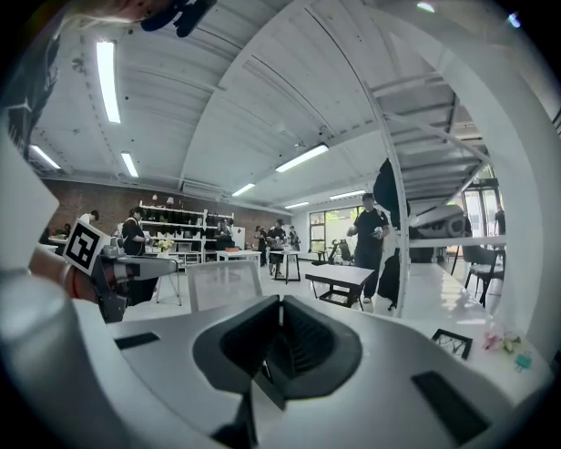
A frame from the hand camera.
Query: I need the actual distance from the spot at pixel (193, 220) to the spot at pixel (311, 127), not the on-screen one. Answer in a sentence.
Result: A straight line from the spot at pixel (193, 220) to the spot at pixel (311, 127) would be 4.18 metres long.
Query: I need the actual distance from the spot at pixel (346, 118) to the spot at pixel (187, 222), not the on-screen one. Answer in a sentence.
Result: A straight line from the spot at pixel (346, 118) to the spot at pixel (187, 222) would be 4.83 metres long.
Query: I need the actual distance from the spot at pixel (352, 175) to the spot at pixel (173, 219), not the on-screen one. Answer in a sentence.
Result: A straight line from the spot at pixel (352, 175) to the spot at pixel (173, 219) would be 5.60 metres long.
